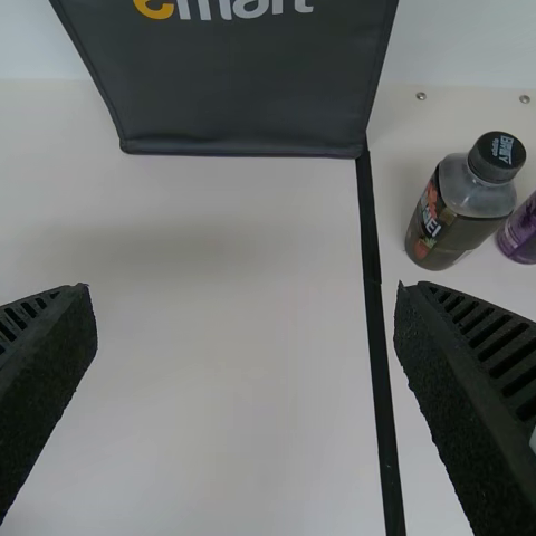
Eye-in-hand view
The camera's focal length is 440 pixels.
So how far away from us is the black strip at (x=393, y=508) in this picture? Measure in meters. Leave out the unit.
0.383
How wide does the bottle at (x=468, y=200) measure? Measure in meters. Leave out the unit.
0.075
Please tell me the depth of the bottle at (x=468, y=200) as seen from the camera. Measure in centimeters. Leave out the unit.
37.1
